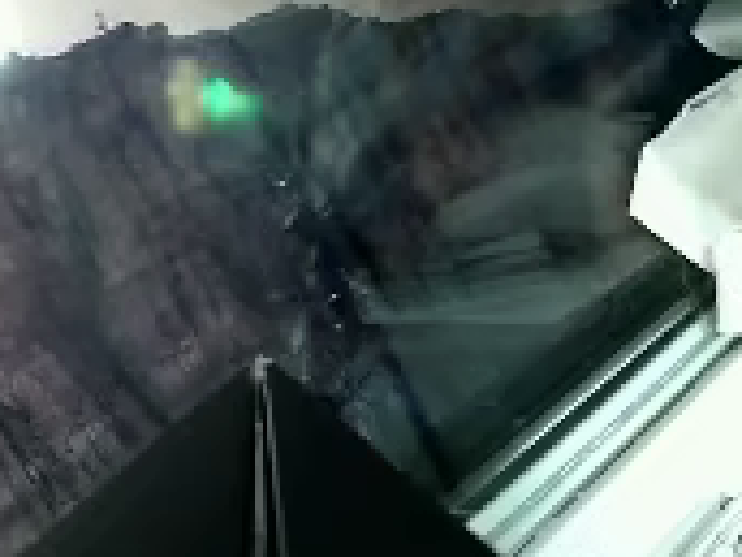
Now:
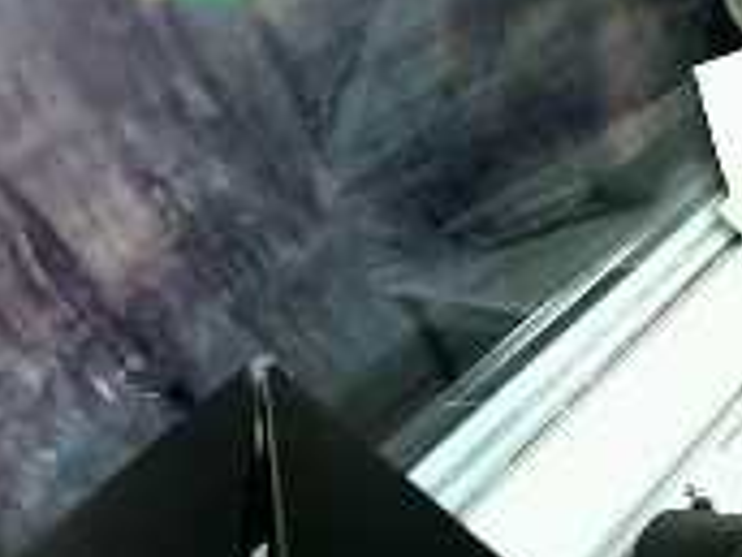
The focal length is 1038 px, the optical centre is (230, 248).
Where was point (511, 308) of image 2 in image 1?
[504, 422]
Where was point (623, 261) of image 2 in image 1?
[610, 380]
